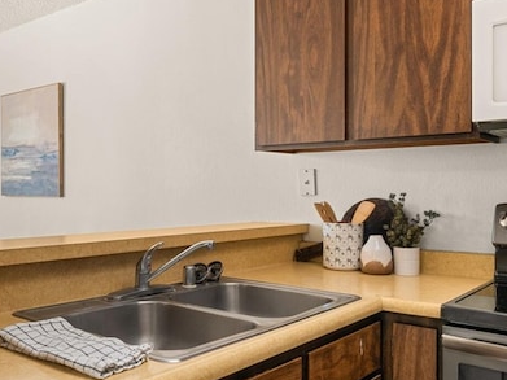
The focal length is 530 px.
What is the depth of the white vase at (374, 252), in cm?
192.3
